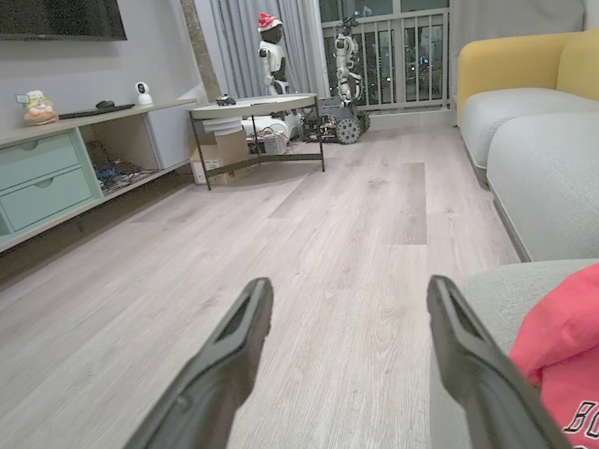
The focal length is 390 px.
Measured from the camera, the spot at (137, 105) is 243.8 cm away.
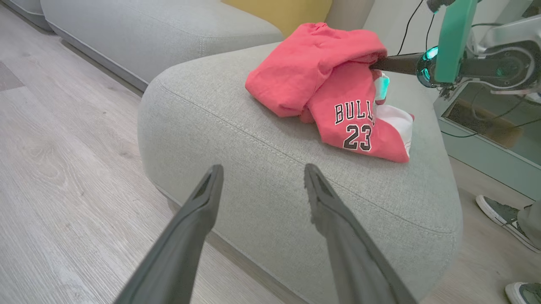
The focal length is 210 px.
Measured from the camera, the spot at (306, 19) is 97.5 cm away.
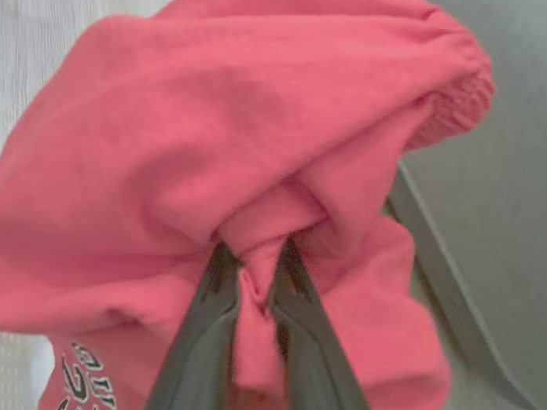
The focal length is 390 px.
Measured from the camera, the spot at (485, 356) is 43.0 cm away.
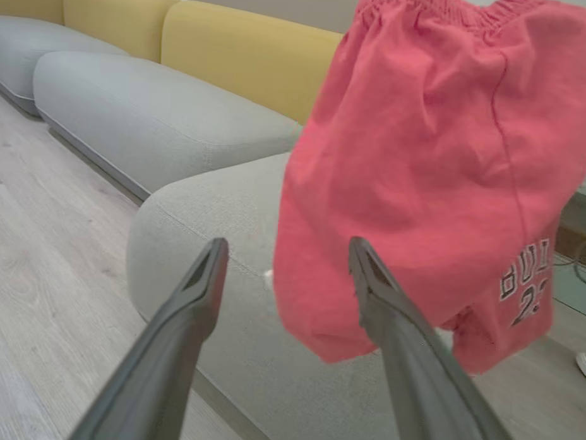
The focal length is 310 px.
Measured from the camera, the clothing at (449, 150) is 12.2 cm away.
